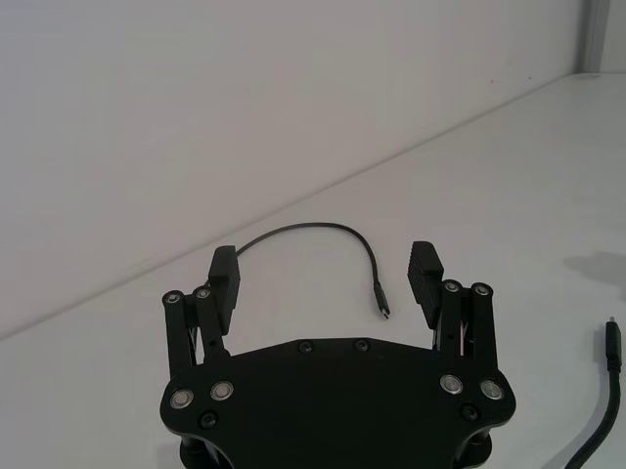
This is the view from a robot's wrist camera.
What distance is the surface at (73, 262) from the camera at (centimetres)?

I'd say 41.3 cm.

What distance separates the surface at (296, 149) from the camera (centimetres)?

Its depth is about 53.1 cm.

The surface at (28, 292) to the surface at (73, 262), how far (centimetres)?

I'd say 5.2 cm.

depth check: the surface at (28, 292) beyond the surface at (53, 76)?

yes

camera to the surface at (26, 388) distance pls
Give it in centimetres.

About 34.0 cm.

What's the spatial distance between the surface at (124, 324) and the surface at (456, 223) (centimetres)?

About 37.6 cm, straight-line.

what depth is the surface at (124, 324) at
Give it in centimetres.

39.6 cm.

